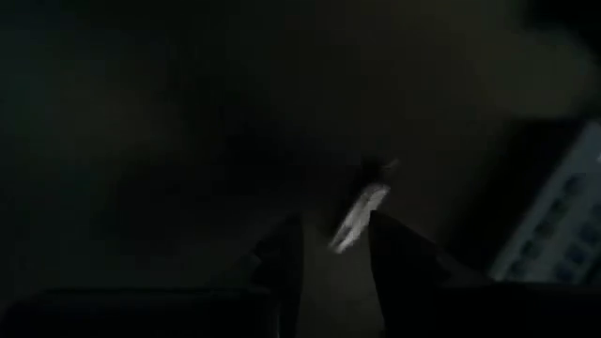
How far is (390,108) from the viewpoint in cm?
13.9

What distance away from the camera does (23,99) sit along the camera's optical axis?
10.9 cm

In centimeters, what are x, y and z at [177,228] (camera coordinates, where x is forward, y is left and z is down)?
(12.8, 5.3, 2.4)

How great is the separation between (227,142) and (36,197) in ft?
0.244

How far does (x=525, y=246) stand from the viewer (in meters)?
0.146

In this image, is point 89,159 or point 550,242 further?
point 550,242

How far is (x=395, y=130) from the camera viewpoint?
14.2 centimetres

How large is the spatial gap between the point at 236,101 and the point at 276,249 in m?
0.072

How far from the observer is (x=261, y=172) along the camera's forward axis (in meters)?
0.132

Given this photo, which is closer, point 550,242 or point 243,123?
point 243,123

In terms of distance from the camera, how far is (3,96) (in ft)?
0.354

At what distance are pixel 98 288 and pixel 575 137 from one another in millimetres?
227

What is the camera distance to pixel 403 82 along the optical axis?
0.455 feet

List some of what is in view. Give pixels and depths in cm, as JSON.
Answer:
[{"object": "slim whitish-silver battery", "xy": [358, 215], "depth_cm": 14.2}]

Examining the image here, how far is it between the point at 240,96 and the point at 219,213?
1.97 inches

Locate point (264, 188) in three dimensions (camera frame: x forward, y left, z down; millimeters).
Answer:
(133, 17, 8)

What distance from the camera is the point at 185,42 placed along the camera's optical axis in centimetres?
11.8
